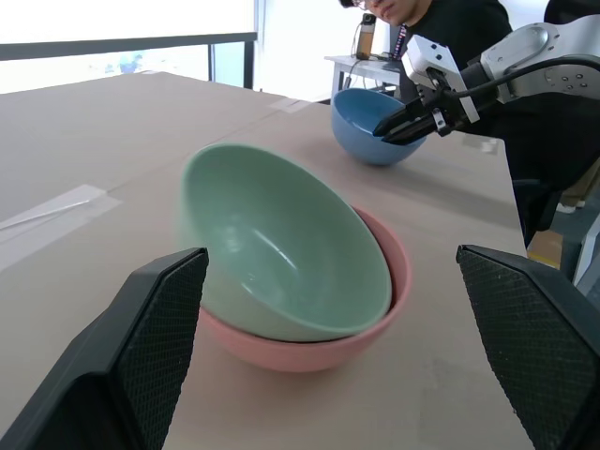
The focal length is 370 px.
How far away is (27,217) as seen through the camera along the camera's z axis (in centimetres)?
33.5

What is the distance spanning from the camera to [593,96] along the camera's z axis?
0.349m

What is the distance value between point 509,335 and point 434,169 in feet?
1.607

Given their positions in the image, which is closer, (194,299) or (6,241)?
(194,299)

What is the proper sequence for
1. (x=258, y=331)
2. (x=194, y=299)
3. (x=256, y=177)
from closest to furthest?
(x=194, y=299)
(x=258, y=331)
(x=256, y=177)

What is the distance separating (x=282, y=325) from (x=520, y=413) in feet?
0.340

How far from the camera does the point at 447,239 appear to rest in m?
0.373

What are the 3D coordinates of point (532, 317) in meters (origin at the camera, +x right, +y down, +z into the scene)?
(0.045, 0.017, 0.070)

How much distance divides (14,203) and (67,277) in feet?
0.457

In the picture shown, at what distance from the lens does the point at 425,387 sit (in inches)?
8.69

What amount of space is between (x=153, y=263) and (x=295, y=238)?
0.618 feet

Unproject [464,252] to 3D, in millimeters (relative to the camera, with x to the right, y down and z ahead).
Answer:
(45, 7, 101)

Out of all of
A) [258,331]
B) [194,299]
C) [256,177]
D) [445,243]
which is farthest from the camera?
[445,243]

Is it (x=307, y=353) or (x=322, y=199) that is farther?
(x=322, y=199)

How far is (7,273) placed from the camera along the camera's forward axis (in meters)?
0.275

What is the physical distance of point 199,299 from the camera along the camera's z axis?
0.096 metres

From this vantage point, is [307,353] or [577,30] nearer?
[307,353]

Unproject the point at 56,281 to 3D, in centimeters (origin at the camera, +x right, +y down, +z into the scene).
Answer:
(-18.1, 4.1, 27.1)

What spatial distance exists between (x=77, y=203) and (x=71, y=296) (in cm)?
13.8

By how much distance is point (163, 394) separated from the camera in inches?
2.82

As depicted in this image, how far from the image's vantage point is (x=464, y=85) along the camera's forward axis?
38.6cm

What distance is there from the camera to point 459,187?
0.485m

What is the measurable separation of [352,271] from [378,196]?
0.211 meters
